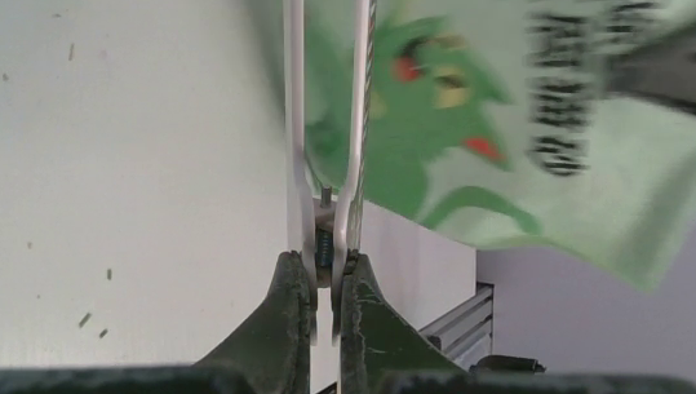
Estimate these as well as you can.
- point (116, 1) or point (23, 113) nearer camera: Point (23, 113).
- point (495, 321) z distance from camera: 85.4 centimetres.
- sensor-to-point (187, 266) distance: 34.8 centimetres.
